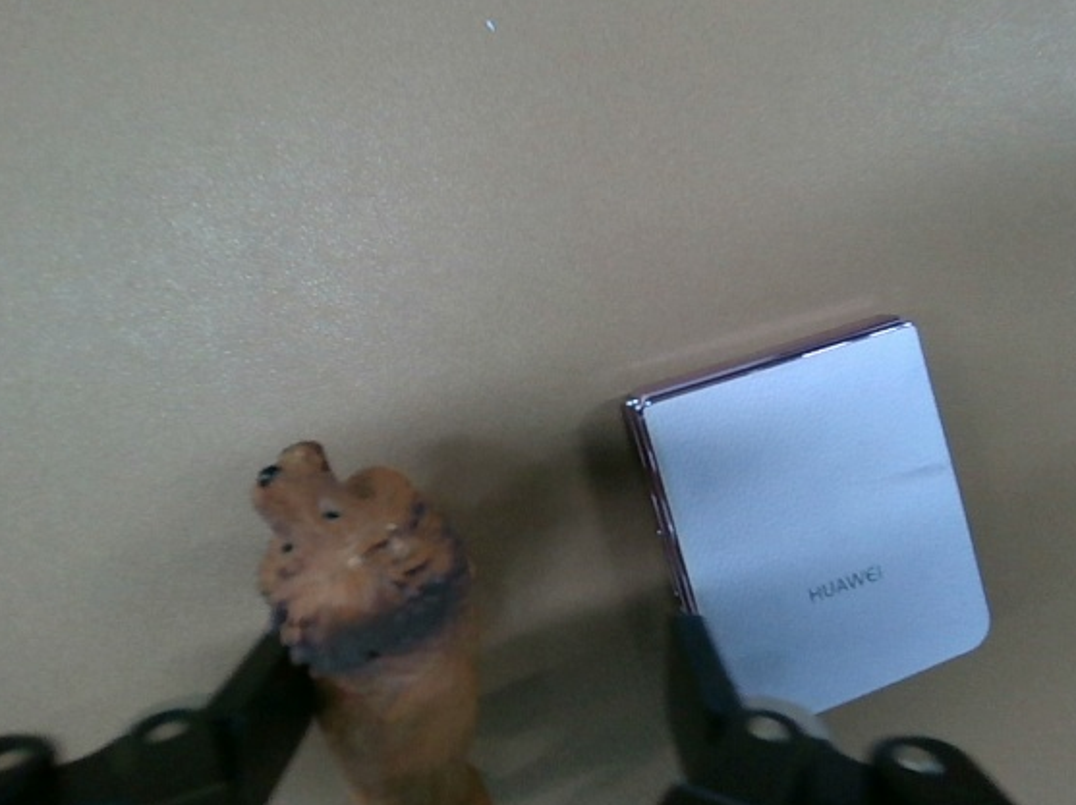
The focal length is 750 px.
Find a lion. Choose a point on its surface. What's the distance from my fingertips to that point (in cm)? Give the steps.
Where the fingertips would meet: pixel (492, 644), depth ≈ 16.4 cm
Lion: pixel (364, 607), depth ≈ 11.8 cm
Forward = object depth - fingertip depth = 11.8 - 16.4 = -4.6 cm
Right of the fingertips ≈ -1.7 cm
Down from the fingertips ≈ -2.3 cm
Total distance = √(forward² + right² + down²) = √((-4.6)² + (-1.7)² + (-2.3)²) = 5.4 cm
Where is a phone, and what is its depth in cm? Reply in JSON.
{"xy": [808, 516], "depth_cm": 18.3}
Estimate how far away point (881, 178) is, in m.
0.20
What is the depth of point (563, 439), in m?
0.19
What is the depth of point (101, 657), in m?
0.17
